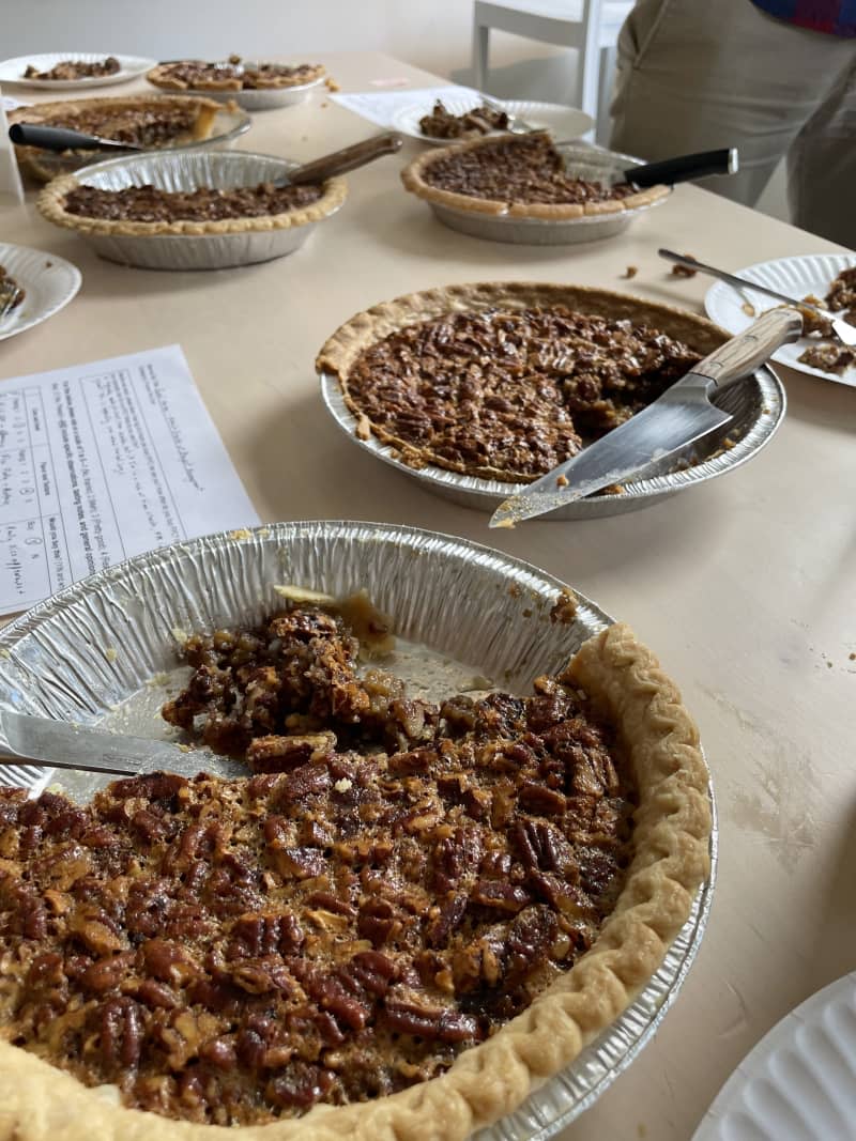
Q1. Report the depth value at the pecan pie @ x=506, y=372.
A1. 66.5 centimetres

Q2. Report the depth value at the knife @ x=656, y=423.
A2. 59.6 centimetres

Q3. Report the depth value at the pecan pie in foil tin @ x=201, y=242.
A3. 78.5 centimetres

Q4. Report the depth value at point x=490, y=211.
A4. 83.9 centimetres

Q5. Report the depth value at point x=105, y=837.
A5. 43.4 centimetres

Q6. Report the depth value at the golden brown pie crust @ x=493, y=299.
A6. 73.8 centimetres

